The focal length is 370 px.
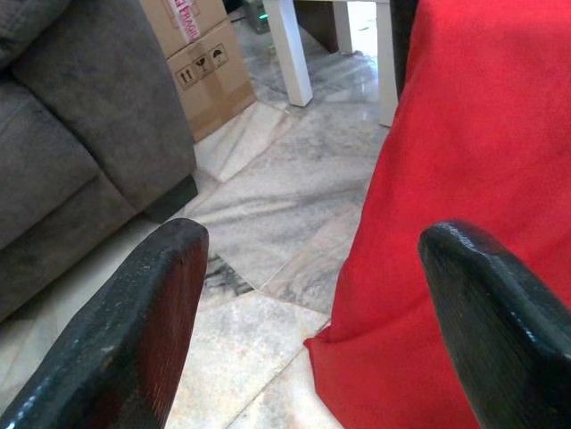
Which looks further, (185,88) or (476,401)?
(185,88)

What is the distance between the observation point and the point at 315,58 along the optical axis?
1.14 meters

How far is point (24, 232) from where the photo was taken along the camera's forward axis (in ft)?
2.08

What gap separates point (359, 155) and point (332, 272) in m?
0.30

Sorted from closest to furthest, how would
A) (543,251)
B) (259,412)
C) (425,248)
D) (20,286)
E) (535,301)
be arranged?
1. (535,301)
2. (425,248)
3. (543,251)
4. (259,412)
5. (20,286)

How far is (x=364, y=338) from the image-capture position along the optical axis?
0.39m

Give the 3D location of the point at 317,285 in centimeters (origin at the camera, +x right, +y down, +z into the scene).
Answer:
(5.4, 13.0, 66.9)

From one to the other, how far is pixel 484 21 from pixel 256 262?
558mm

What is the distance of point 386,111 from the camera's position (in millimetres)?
854

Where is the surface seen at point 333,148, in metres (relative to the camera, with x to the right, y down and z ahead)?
(0.109, -0.160, 0.876)

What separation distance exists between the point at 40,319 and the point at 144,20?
64.5 centimetres

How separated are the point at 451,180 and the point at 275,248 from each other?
47.7 centimetres

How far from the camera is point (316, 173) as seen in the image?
0.84m

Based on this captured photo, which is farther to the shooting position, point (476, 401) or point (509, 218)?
point (509, 218)

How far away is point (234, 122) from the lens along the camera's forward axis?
3.380 feet

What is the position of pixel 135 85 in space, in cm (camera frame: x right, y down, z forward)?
(-27.5, -23.3, 64.7)

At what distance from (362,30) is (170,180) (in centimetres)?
80.3

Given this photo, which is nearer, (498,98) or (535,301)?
(535,301)

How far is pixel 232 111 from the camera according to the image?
103.4 cm

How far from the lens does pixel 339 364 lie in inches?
17.59

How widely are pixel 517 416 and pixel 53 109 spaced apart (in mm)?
696

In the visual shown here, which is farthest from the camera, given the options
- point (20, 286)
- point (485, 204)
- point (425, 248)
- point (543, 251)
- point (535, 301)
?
point (20, 286)

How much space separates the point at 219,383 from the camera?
59.8cm
